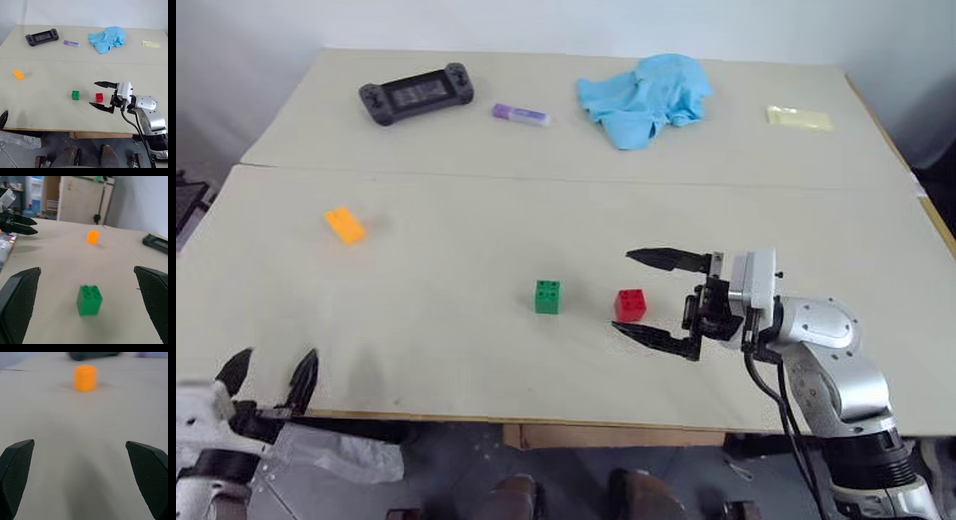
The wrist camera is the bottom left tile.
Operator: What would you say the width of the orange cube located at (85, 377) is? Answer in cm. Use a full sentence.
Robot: A grasp on the orange cube located at (85, 377) requires a jaw opening of about 4.5 centimetres.
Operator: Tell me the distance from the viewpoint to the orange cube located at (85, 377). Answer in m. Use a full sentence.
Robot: The camera is separated from the orange cube located at (85, 377) by 0.262 metres.
